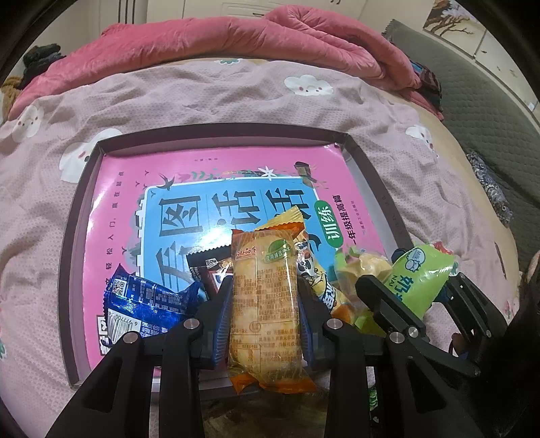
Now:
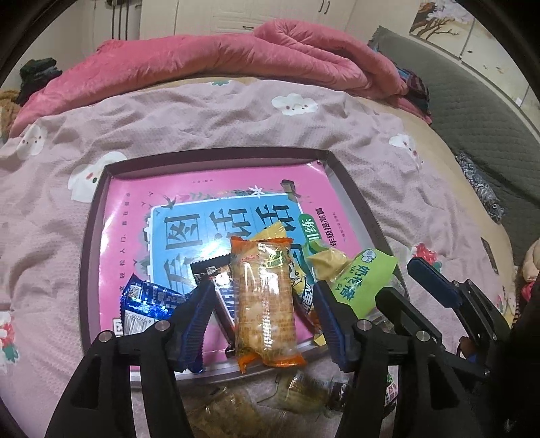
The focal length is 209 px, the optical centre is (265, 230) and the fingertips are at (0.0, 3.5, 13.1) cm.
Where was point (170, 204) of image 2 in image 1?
[168, 184]
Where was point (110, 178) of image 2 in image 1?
[103, 155]
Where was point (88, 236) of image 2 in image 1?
[73, 219]
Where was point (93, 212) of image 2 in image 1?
[80, 192]
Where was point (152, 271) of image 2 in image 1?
[142, 262]
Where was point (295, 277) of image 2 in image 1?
[315, 274]
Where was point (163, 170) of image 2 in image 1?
[161, 146]
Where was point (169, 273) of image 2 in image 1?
[162, 265]
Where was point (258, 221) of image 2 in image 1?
[268, 207]
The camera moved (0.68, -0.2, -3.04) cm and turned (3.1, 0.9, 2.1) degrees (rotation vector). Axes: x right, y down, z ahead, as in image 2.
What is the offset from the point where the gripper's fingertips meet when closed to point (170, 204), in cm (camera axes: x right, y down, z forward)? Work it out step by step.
In image 1: (168, 184)
Lens distortion: small
With the camera's turn undone = (168, 184) rotated by (-3.1, -0.9, -2.1) degrees = (164, 199)
Parallax in x = 164 − 170 = -6 px, too small to triangulate
Estimated depth ≈ 20.9 cm
Right of the camera ≈ -10.3 cm
Down from the camera ≈ -2.9 cm
Offset = (right, down, depth) − fingertips = (-10.3, -2.9, 20.9) − (0.0, 3.5, 13.1) = (-10.3, -6.4, 7.8) cm
Between the fingers? no
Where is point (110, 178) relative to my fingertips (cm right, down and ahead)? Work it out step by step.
In image 1: (103, 155)
Lens distortion: too large to triangulate
Estimated depth ≈ 19.4 cm
Right of the camera ≈ -18.6 cm
Down from the camera ≈ -6.3 cm
Offset = (right, down, depth) − fingertips = (-18.6, -6.3, 19.4) − (0.0, 3.5, 13.1) = (-18.6, -9.8, 6.3) cm
Between the fingers? no
